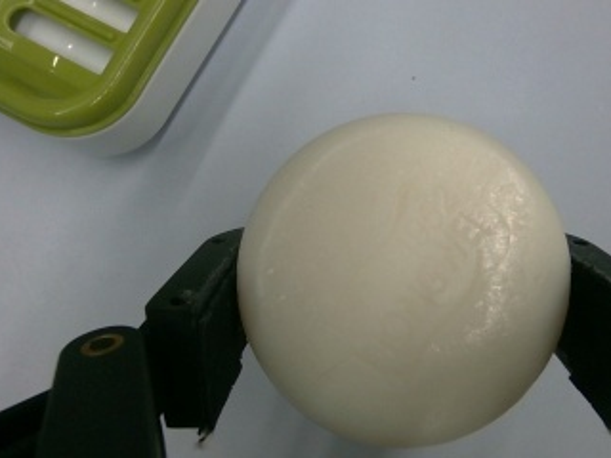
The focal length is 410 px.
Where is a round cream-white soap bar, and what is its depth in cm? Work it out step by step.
Position in the image: (405, 264)
Opposite edges: (286, 396), (519, 163)
Span in pixels = √((519 − 286)² + (396 − 163)²) = 330 px
Real span ≈ 6.0 cm
Depth = focal length × real span ÷ span in pixels = 410 × 6.0 ÷ 330 = 7.5 cm
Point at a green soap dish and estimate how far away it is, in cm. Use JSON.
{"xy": [83, 65], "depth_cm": 14.4}
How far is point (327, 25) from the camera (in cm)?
15.7
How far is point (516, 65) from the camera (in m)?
0.156
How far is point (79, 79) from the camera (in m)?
0.142
